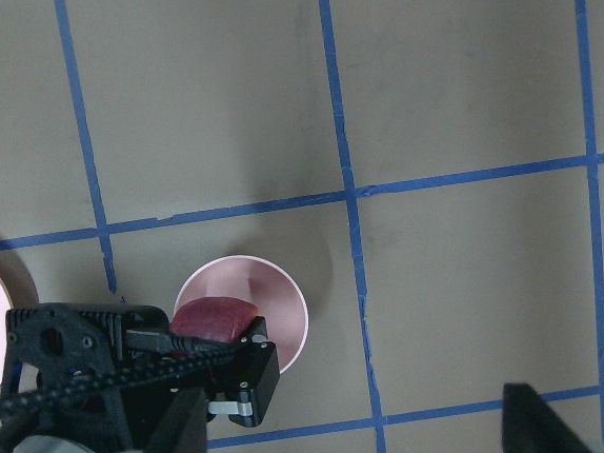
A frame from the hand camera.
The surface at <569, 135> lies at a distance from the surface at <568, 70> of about 0.061 m.
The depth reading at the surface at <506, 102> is 0.457 m.
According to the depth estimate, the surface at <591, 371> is 0.491 m from the camera.
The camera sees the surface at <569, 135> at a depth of 0.460 m.
